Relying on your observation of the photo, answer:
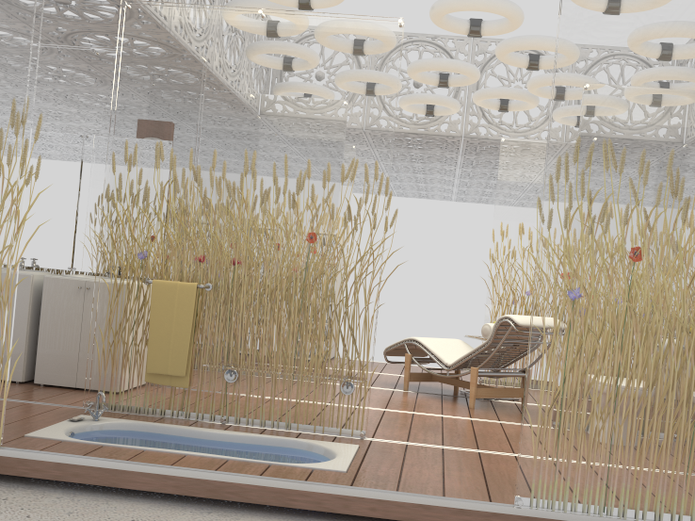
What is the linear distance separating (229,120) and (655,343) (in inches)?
115

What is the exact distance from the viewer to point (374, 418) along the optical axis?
5.93 m

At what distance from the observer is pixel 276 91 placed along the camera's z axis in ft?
17.2

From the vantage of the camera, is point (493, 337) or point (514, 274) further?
point (514, 274)

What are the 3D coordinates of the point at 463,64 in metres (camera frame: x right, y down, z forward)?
(1.09, -1.83, 7.82)

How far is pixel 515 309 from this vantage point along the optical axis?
28.6 feet

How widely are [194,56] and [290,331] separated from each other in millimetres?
1824

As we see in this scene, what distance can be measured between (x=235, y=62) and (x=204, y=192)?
2.74 ft

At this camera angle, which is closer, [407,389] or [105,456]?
[105,456]

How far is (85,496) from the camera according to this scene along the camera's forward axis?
3979mm

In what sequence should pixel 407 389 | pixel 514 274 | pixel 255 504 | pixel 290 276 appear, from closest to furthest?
pixel 255 504
pixel 290 276
pixel 407 389
pixel 514 274

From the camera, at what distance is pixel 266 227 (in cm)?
522

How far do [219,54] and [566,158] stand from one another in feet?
8.12

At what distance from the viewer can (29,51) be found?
4100mm

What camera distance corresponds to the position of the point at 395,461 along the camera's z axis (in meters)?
4.58

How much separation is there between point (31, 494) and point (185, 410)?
1.39 m

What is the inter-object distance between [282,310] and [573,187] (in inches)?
82.8

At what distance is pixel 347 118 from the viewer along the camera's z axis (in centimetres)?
518

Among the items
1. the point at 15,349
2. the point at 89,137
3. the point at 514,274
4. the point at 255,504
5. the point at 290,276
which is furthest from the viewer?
the point at 514,274

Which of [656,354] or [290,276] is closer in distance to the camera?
[656,354]

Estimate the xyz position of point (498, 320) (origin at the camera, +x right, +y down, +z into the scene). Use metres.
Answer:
(1.23, 0.49, 6.75)

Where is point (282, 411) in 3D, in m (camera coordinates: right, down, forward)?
(-0.40, 0.93, 5.17)

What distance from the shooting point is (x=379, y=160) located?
515 cm
